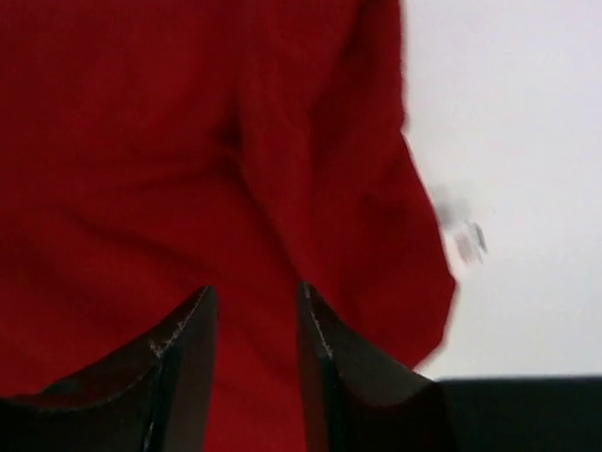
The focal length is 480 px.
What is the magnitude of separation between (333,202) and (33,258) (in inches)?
4.93

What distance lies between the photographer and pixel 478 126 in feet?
0.809

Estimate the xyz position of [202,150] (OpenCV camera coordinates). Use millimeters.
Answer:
(-41, -31, 197)

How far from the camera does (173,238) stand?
0.199 metres

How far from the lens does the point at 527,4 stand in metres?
0.236

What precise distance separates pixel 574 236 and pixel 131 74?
0.261 m

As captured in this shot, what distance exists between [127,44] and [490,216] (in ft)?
0.657

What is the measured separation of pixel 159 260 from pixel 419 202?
0.118 metres

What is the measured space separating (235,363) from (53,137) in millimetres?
128

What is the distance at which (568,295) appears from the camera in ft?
1.007

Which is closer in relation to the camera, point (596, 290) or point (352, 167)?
point (352, 167)

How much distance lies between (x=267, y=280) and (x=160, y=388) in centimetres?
14.7

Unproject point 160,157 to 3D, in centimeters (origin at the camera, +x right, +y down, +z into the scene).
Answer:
(-5.7, -2.8, 19.3)

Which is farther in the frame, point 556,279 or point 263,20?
point 556,279

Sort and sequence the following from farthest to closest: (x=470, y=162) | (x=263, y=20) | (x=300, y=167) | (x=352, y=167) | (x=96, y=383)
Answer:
(x=470, y=162) → (x=352, y=167) → (x=300, y=167) → (x=263, y=20) → (x=96, y=383)

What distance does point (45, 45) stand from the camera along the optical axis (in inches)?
6.65

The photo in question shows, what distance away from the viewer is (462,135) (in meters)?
0.245

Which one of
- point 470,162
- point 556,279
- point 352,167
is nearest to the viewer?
point 352,167

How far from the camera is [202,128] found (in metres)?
0.195

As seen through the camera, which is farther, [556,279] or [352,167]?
[556,279]

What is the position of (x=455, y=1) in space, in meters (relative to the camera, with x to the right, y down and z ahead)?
(0.070, -0.102, 0.222)

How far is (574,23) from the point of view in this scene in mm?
248

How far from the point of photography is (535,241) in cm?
28.4
